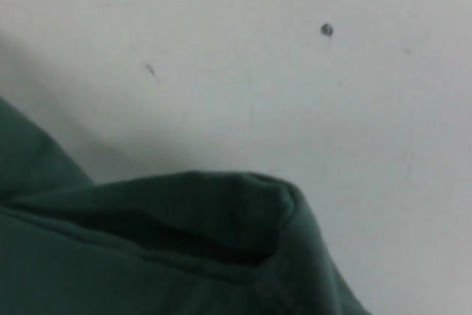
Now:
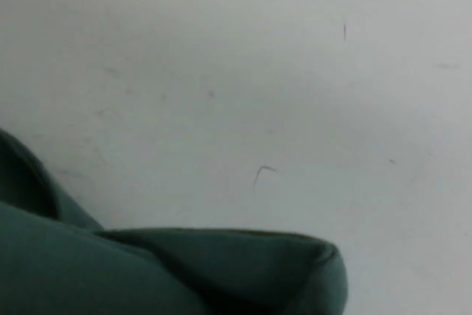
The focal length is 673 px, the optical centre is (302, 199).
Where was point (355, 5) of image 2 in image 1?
out of view
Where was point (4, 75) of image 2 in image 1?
out of view
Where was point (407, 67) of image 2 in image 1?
out of view
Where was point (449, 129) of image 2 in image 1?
out of view
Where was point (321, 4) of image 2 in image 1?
out of view
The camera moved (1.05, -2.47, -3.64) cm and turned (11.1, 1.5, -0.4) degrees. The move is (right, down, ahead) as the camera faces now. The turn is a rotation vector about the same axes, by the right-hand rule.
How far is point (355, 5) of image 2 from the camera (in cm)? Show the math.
Same point in image 1: out of view, so can't triangulate
Depth by eye: about 25.0 cm
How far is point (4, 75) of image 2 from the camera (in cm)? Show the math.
Same point in image 1: out of view, so can't triangulate
Depth by eye: about 24.9 cm
